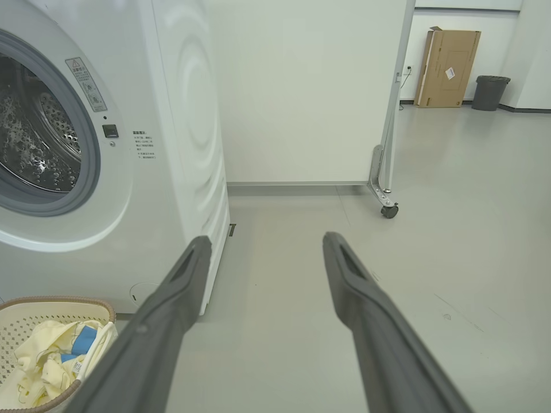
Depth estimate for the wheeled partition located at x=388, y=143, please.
Roughly 1144 mm

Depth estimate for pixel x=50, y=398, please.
Roughly 477 mm

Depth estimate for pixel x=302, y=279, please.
Roughly 825 mm

